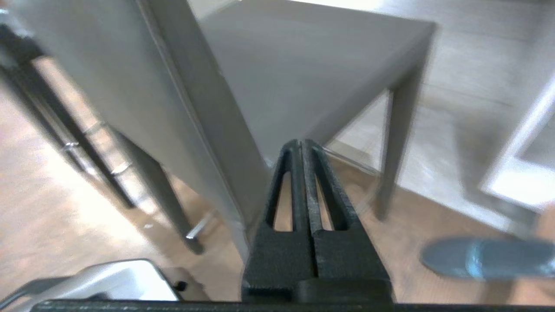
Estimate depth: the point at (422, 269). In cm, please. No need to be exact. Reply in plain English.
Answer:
In this image, the depth of the point at (422, 269) is roughly 69 cm.
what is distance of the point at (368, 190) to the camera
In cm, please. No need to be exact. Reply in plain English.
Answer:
The point at (368, 190) sits 87 cm from the camera.
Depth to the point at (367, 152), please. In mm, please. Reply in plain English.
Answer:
Looking through the camera, the point at (367, 152) is about 968 mm away.
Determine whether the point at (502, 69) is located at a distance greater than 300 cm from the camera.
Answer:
no
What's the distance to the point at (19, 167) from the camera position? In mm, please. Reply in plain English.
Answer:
Relative to the camera, the point at (19, 167) sits at a depth of 1203 mm.
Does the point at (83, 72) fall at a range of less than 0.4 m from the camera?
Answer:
yes
